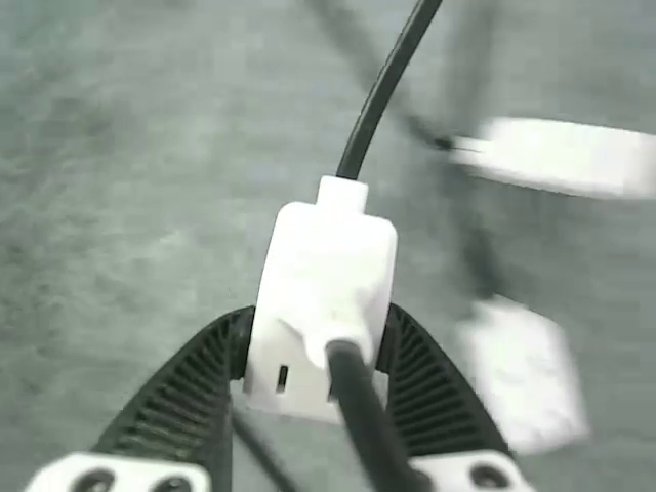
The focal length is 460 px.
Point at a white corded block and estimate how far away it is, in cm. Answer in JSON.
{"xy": [568, 158], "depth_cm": 15.9}
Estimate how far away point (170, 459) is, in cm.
7.8
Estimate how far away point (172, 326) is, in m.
0.19
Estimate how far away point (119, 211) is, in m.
0.19
